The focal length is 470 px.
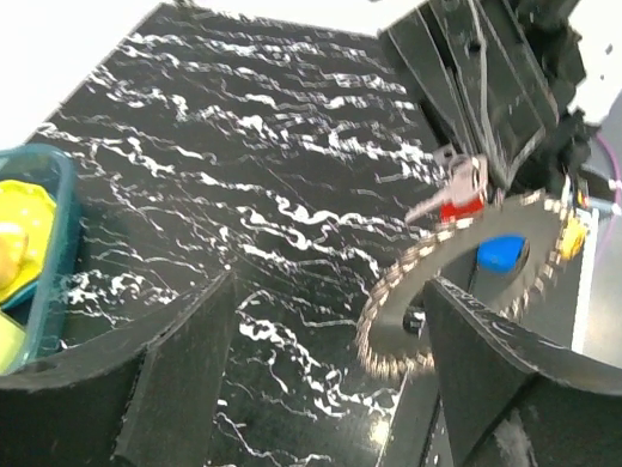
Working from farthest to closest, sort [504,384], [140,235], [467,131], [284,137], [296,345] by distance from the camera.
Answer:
[284,137]
[140,235]
[296,345]
[467,131]
[504,384]

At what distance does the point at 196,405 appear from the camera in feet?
0.363

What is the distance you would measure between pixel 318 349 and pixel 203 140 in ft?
1.262

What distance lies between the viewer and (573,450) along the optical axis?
0.181 ft

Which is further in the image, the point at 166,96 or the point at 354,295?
the point at 166,96

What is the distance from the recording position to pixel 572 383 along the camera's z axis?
0.060 m

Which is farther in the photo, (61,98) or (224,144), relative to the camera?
(61,98)

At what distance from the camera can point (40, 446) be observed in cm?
5.9

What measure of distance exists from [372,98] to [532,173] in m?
0.299

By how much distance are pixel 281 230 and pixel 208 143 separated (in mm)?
209

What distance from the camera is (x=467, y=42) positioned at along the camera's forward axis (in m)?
0.241

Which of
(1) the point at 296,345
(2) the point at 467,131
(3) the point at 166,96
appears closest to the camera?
(2) the point at 467,131

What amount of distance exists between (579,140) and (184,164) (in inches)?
21.05

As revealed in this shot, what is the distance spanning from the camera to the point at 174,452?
97mm

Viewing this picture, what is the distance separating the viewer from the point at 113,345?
3.44 inches

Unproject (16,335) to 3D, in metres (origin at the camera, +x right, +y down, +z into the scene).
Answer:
(-0.326, 0.113, 0.532)

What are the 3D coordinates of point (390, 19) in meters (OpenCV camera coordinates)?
(0.047, -0.126, 0.268)

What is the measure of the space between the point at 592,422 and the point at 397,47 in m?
0.248

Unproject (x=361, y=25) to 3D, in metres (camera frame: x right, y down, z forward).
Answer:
(0.094, -0.383, 0.845)

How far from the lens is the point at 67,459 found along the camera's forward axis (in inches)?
2.50

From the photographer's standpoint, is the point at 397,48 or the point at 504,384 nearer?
the point at 504,384

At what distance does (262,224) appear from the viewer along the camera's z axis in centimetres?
64.1

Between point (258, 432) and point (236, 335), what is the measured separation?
11.4cm
